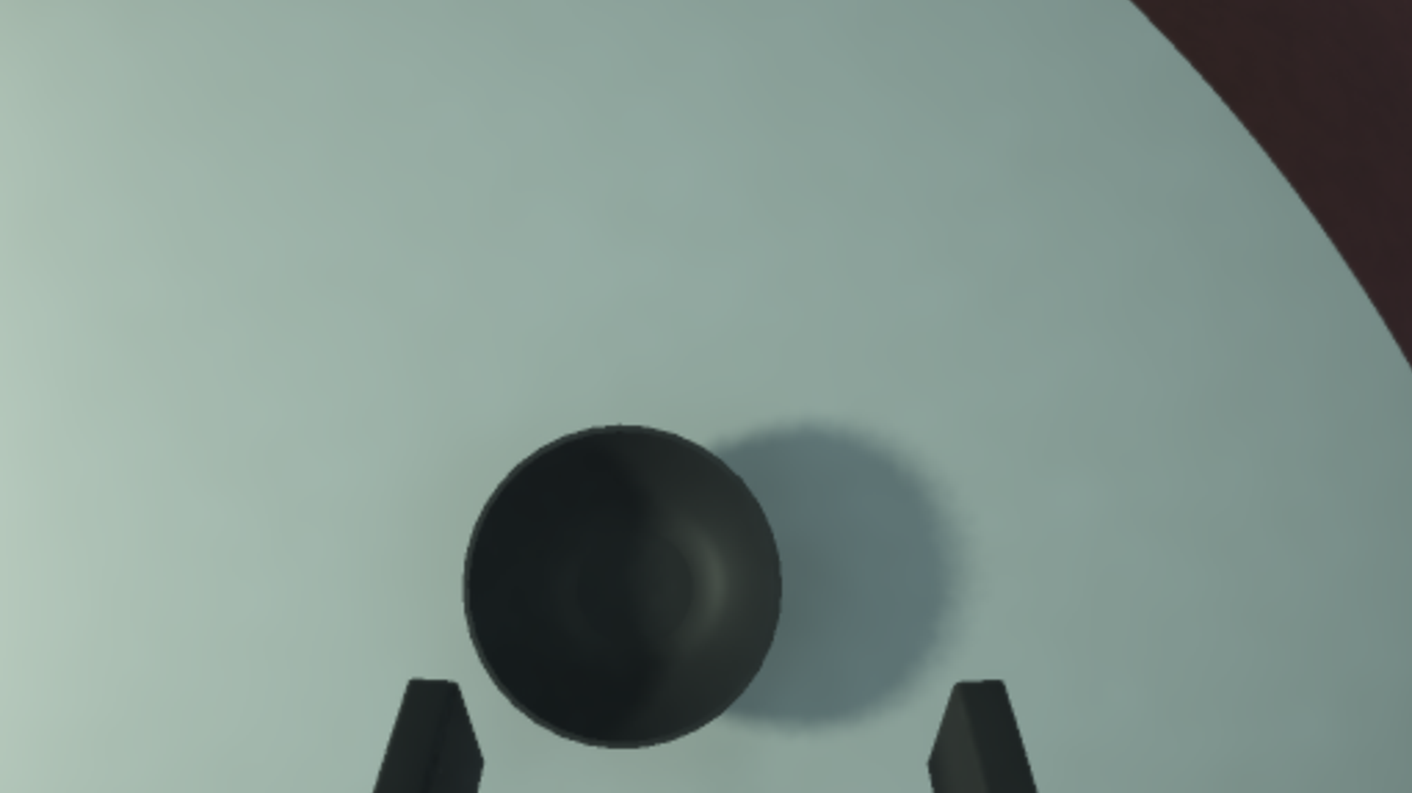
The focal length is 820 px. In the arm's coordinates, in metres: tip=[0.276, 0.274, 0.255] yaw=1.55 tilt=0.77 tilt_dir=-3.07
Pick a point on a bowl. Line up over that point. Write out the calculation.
Bowl: pixel (623, 587)
Going straight down, the gripper lands at: (749, 651)
Gap right in the picture ≈ -0.061 m
Gap up in the picture ≈ 0.029 m
Picture right, in the arm's axes = (cos(yaw), sin(yaw)) = (cos(1.55), sin(1.55)) = (0.021, 1.000)
Picture up, in the arm's axes = (-sin(yaw), cos(yaw)) = (-1.000, 0.021)
Move = gap right * picture right + gap up * picture up = -0.061 * (0.021, 1.000) + 0.029 * (-1.000, 0.021) = (-0.030, -0.060) m
Target = tip + move = (0.276, 0.274) + (-0.030, -0.060) = (0.246, 0.214) m
Length of the move = sqrt((-0.030)^2 + (-0.060)^2) = 0.067 m
Already lined up (within 0.02 m)? 0.067 >= 0.02, so no
